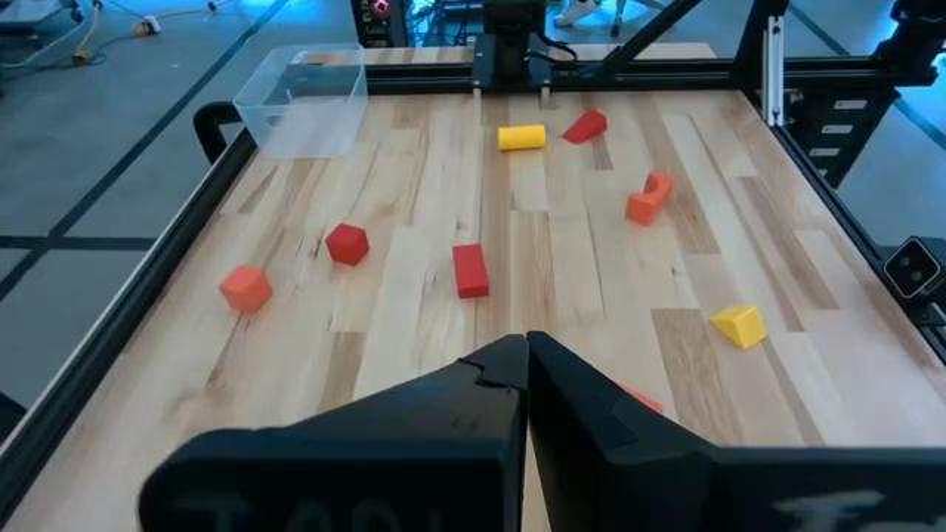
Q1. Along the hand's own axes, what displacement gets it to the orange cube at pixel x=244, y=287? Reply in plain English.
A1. In the end effector's own frame, reaching the orange cube at pixel x=244, y=287 takes a move of 23 centimetres left, 11 centimetres down and 32 centimetres forward.

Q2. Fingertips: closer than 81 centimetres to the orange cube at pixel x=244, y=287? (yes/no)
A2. yes

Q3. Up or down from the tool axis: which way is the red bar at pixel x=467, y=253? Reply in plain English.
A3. To aim directly at the red bar at pixel x=467, y=253, the end effector must shift, in its own frame, down.

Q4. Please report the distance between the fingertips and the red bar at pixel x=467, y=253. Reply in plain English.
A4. Straight-line range from the fingertips to the red bar at pixel x=467, y=253: 38 centimetres.

